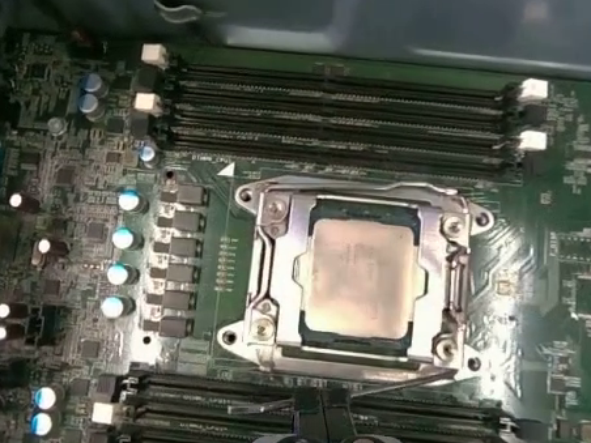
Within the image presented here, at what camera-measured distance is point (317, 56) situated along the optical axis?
214mm

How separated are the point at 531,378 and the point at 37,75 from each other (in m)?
0.233

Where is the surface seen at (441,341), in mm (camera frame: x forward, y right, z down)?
(193, 54, 44)

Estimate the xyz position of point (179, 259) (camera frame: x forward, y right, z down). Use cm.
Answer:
(20.2, -4.5, 1.5)

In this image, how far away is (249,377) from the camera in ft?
0.650

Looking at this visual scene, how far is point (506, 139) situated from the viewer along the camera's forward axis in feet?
0.666

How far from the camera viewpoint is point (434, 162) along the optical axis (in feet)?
0.680

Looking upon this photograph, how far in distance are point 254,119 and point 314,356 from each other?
3.78 inches

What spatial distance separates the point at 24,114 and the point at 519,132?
0.653ft

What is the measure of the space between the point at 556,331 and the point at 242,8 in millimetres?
173

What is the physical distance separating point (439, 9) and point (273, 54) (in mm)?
69

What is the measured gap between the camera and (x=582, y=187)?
208 millimetres

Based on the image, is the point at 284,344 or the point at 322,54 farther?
the point at 322,54

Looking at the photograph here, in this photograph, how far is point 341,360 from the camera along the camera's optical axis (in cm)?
19.7

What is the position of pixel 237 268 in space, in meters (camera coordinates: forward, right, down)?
(0.203, -0.023, 0.018)

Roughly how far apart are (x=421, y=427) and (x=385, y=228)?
75 millimetres

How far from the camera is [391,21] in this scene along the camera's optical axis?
19.0 cm

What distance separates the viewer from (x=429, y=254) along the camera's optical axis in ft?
0.648

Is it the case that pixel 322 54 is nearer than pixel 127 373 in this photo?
No

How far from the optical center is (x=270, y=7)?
0.193 meters
